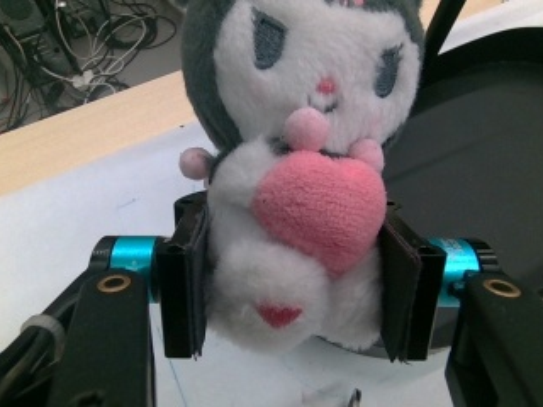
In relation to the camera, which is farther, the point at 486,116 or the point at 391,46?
the point at 486,116

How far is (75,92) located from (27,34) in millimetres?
209

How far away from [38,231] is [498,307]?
0.251 metres

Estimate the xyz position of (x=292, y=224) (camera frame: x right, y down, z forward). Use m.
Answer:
(0.003, 0.003, 0.061)

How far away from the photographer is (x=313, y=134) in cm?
6.5

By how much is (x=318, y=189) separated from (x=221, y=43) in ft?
0.106

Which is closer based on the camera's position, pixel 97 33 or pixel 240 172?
pixel 240 172

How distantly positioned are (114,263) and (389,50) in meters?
0.071

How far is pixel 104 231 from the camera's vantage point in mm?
229

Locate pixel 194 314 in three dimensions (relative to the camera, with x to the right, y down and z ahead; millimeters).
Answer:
(-16, 23, 76)

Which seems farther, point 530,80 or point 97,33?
point 97,33

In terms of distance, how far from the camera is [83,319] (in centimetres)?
5.8

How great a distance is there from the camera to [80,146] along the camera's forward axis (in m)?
0.288

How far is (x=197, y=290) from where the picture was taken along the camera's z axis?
7.7cm

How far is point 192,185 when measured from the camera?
0.246 m

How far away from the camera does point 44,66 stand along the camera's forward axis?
118.2cm

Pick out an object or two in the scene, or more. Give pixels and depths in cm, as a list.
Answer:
- plush toy [296, 170]: 6.1 cm

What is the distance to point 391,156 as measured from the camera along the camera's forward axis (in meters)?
0.256
